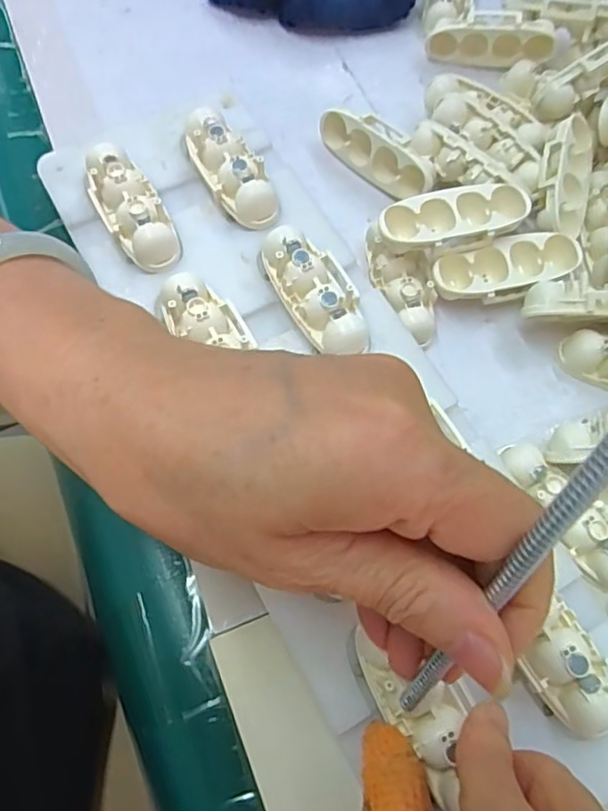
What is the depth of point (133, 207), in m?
0.248
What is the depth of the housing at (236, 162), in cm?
26.7
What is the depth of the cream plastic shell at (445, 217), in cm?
26.5
